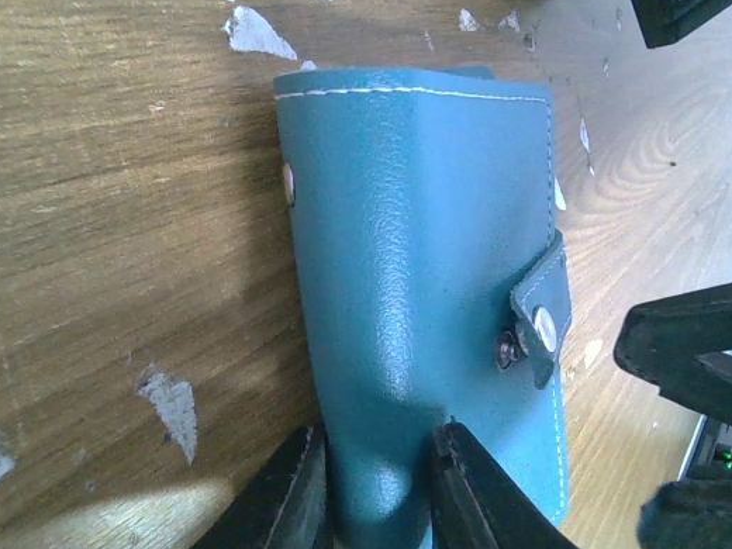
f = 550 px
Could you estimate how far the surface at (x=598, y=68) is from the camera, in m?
That's 0.202 metres.
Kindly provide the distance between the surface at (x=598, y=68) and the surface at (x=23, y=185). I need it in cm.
~19.9 centimetres
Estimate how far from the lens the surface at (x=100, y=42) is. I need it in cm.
It's 6.9 centimetres away.
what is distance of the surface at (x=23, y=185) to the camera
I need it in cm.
Roughly 6.4 centimetres.
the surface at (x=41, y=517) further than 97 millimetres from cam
No
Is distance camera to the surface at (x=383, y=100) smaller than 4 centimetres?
No
